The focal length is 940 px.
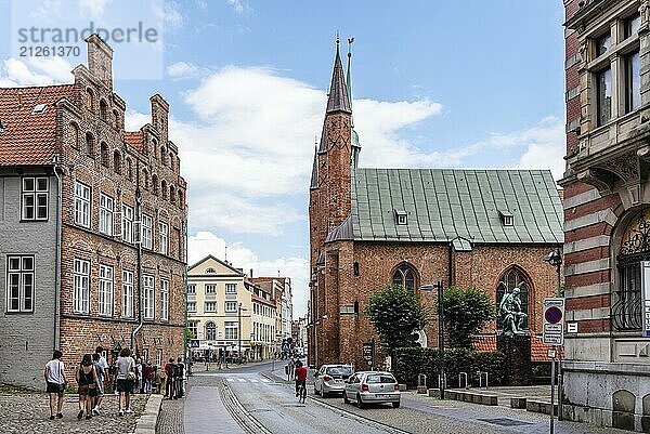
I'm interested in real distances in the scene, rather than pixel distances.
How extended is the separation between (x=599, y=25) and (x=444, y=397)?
67.0 ft

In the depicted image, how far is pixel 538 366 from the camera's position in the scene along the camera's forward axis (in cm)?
4756

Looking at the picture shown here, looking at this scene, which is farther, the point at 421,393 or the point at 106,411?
the point at 421,393

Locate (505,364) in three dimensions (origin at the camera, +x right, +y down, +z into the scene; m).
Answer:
(9.18, 7.50, 47.75)

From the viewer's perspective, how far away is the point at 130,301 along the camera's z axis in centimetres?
4556

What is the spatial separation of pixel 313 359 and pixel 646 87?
5738 centimetres

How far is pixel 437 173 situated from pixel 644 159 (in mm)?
50216

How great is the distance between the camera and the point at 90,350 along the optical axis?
39156 millimetres

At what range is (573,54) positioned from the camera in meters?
25.3

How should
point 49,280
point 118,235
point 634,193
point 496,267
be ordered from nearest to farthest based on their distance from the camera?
1. point 634,193
2. point 49,280
3. point 118,235
4. point 496,267

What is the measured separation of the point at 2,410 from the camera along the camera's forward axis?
25750mm

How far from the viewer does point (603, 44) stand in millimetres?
23438

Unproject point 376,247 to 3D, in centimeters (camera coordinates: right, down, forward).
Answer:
(347, 204, 6316)

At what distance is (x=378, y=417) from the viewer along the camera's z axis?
28.7 metres

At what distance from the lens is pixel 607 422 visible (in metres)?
22.5

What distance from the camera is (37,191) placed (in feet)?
120

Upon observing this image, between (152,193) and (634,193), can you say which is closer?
(634,193)

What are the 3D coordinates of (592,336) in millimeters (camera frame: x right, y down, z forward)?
(6758, 3016, 23734)

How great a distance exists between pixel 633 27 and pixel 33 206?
78.4 ft

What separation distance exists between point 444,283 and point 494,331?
4.81 meters

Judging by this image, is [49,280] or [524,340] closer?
[49,280]

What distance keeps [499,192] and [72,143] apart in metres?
39.5

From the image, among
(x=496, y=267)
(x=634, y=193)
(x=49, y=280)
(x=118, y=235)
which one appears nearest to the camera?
(x=634, y=193)
